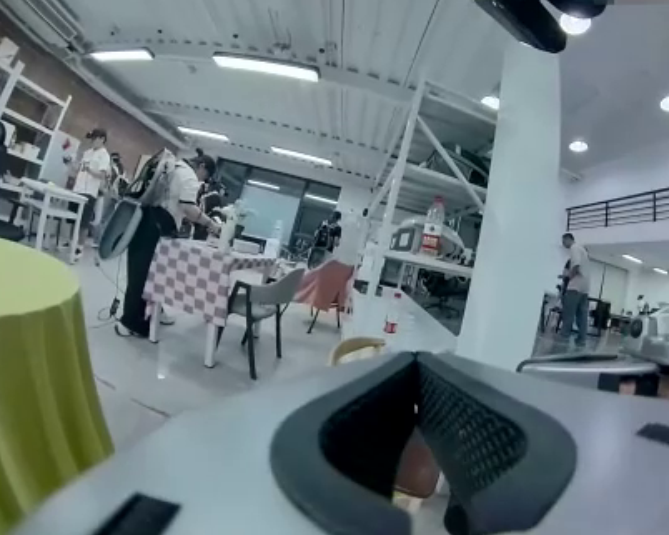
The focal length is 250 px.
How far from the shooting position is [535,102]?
76.7 centimetres

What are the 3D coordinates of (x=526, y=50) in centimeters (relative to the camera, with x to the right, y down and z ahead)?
(91.6, -111.5, 74.3)

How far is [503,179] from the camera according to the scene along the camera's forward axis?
0.893 m

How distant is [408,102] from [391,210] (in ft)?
6.626

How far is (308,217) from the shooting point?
5210 millimetres

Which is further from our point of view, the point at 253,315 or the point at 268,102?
the point at 268,102

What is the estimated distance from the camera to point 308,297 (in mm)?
2890

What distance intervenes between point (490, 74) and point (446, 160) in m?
1.636

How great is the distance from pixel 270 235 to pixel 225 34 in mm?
3790

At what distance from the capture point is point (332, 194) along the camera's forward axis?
506.6cm

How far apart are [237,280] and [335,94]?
2.631 meters

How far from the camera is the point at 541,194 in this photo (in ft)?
2.611

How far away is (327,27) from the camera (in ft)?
5.781

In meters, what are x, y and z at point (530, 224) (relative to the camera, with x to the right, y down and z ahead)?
(0.796, -0.163, 0.819)

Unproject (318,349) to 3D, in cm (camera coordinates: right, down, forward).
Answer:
(-16.4, 76.9, 242.8)

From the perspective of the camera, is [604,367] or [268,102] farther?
[268,102]

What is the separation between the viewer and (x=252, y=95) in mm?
3403

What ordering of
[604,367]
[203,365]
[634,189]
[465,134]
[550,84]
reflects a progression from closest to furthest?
[604,367] → [550,84] → [465,134] → [203,365] → [634,189]

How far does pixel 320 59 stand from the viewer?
224.2cm

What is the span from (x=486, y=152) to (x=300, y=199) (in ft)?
13.870

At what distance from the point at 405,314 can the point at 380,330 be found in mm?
576

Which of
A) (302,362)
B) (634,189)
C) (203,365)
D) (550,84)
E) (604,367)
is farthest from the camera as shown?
(634,189)

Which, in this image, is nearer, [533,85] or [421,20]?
[533,85]
